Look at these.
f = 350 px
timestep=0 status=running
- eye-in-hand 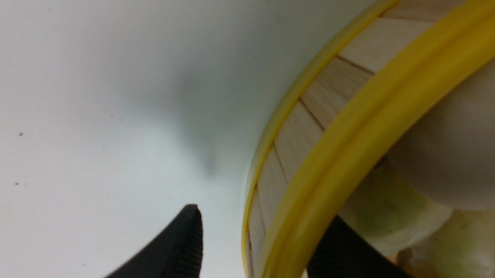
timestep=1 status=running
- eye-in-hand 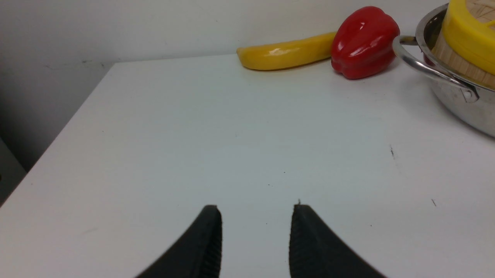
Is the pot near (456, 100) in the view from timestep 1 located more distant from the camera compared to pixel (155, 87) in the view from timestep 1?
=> no
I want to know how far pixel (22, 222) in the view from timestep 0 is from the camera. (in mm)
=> Approximately 142 millimeters.
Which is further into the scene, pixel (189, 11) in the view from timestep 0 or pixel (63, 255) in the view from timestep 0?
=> Pixel (63, 255) in the view from timestep 0 is the farther one.
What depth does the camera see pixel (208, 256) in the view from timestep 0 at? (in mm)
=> I'd say 153 millimeters.
